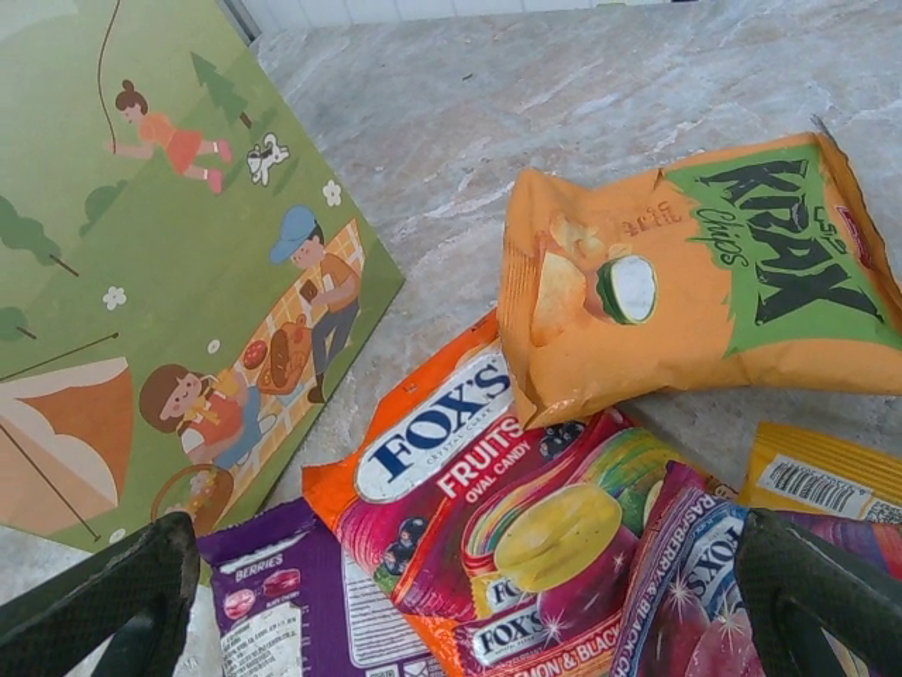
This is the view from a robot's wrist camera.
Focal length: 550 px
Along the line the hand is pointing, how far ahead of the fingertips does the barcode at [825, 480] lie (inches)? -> 3.2 inches.
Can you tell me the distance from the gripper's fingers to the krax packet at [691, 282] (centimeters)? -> 17.4 centimeters.
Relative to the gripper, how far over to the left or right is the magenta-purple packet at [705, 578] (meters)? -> 0.067 meters right.
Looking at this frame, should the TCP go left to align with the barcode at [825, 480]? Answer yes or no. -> No.
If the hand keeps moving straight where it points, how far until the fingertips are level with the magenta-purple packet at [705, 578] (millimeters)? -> 39 millimeters.
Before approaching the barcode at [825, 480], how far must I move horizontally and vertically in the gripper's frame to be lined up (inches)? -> 4.9 inches right / 2.1 inches down.
